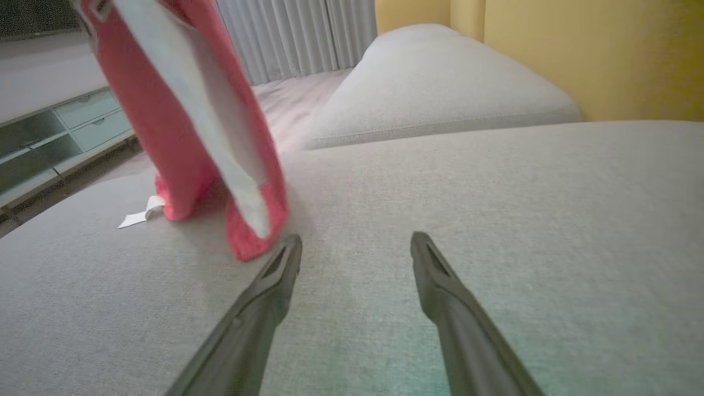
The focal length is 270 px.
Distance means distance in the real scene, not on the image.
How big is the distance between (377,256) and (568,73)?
643 mm

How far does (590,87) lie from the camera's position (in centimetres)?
47.4

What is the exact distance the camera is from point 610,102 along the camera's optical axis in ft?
1.421

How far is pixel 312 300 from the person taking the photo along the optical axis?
17.1 cm

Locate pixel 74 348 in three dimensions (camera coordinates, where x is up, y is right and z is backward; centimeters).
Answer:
(-9.1, -19.6, -18.1)

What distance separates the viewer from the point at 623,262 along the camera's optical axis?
152 mm

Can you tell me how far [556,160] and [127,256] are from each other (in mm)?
411

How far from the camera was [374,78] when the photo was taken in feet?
2.440

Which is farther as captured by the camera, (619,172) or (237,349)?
(619,172)

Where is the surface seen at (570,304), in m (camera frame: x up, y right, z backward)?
(-0.045, 0.115, -0.140)

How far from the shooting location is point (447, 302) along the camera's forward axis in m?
0.077

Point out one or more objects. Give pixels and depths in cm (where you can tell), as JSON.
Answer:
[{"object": "cabinet", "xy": [50, 143], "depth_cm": 149.9}, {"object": "white tag", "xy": [137, 217], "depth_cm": 30.9}, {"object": "garment", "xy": [186, 110]}]

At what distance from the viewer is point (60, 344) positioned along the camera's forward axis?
0.612ft

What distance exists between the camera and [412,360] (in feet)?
0.442

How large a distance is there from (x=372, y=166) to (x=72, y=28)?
2740mm

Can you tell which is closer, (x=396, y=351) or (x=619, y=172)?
(x=396, y=351)

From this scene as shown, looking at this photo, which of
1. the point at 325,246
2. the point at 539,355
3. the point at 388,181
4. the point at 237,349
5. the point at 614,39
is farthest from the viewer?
the point at 614,39

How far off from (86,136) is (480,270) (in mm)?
2386
